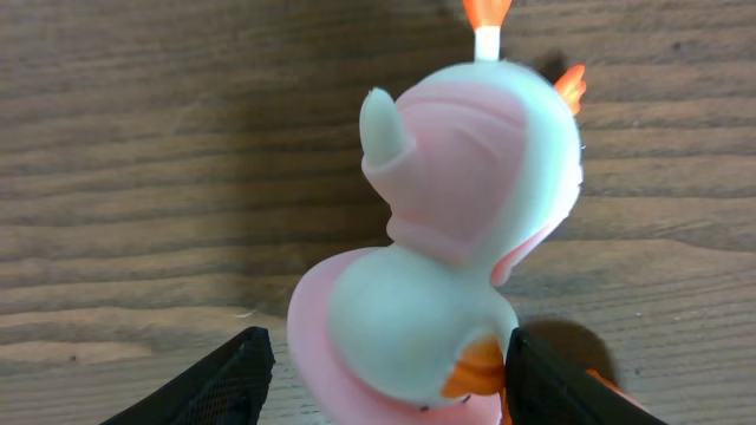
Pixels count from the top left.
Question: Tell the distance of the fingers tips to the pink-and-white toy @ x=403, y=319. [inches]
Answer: roughly 0.5 in

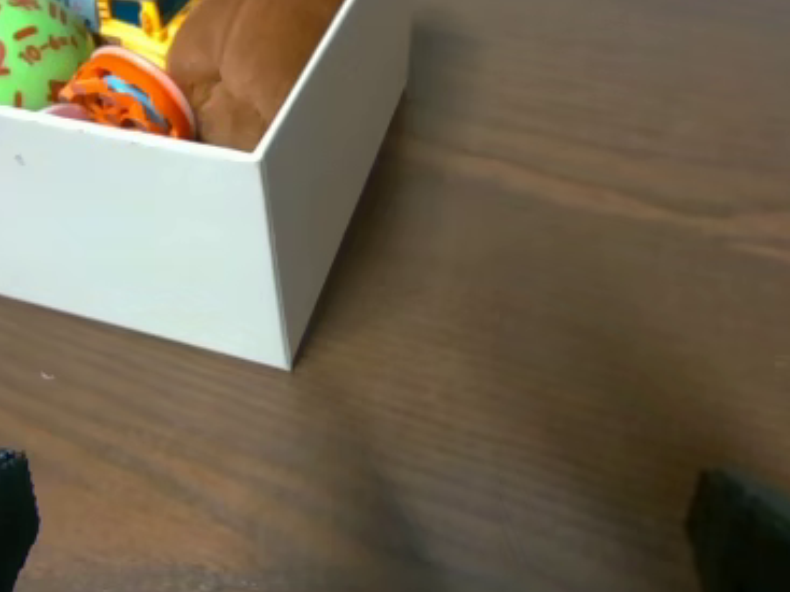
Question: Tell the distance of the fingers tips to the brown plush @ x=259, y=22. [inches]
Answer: roughly 8.2 in

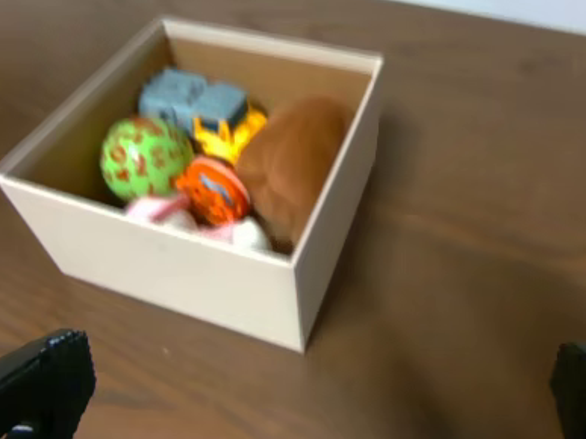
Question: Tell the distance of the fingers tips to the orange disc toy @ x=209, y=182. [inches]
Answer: roughly 9.9 in

